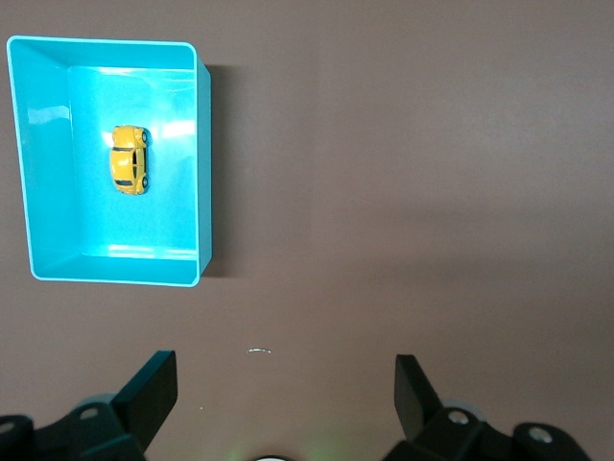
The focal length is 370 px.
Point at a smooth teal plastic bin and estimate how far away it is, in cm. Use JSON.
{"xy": [75, 86], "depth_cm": 56.8}
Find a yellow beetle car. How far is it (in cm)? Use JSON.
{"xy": [129, 153], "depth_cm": 55.0}
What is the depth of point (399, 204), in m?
0.60
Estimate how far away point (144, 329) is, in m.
0.64
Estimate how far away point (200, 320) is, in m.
0.64
